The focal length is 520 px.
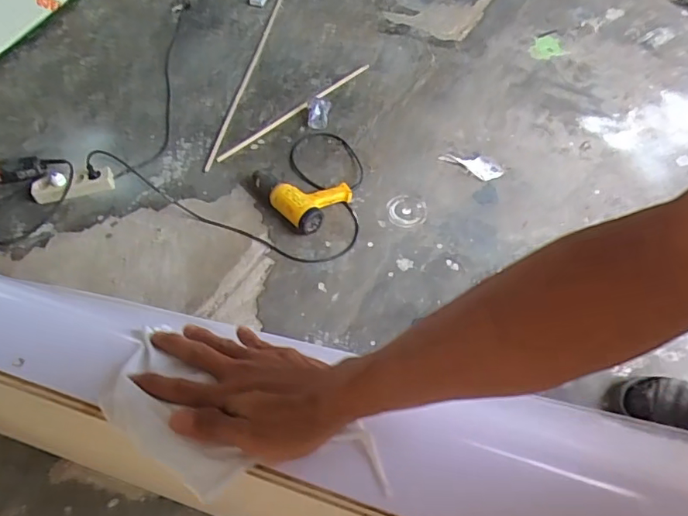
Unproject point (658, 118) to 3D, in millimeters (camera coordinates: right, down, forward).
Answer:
(979, -433, 1611)

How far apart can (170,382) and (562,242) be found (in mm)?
311

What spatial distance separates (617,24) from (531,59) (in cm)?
44.4

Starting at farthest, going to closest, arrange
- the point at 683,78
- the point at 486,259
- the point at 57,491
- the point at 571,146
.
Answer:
the point at 683,78, the point at 571,146, the point at 486,259, the point at 57,491

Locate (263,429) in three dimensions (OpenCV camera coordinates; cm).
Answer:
(-5.9, 12.4, 37.5)

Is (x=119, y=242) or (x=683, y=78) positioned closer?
(x=119, y=242)

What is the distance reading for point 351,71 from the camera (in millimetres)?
1668

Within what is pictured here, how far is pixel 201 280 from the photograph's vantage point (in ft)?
4.070

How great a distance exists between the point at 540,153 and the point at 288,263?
0.807 meters

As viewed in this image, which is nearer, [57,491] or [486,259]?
[57,491]

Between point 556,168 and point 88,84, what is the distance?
1482mm

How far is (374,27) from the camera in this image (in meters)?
1.770

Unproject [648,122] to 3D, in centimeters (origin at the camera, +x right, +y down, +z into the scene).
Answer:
(94.1, -41.8, 159.9)

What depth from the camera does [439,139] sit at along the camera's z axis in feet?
4.933

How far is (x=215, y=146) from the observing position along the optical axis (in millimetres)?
1475

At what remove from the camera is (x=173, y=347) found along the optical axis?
451mm

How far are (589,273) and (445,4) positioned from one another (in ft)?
6.085

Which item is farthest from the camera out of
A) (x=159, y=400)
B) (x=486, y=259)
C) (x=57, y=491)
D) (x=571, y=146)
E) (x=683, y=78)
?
(x=683, y=78)

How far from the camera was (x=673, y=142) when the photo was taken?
1.524 meters

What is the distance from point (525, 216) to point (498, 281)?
3.517ft

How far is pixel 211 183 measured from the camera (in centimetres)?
139.2

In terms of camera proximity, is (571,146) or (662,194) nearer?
(662,194)

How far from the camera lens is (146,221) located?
1.307m
